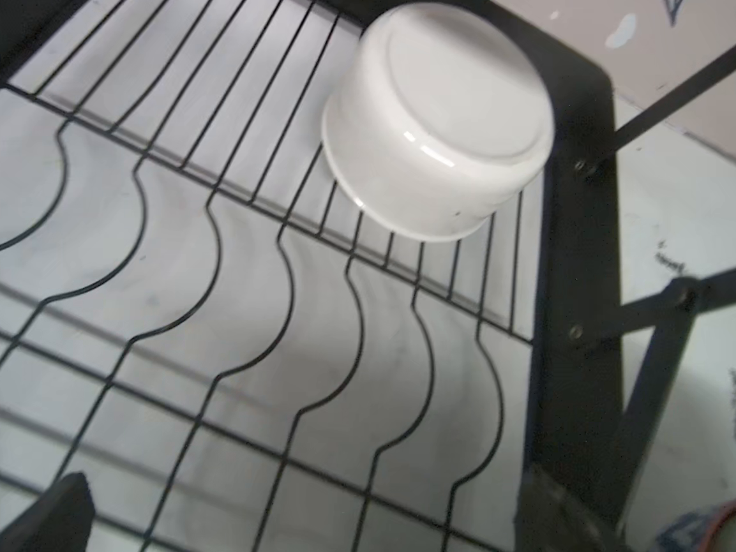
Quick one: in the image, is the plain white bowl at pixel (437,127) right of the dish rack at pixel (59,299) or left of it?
right
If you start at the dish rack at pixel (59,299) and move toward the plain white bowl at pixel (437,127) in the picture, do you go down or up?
up
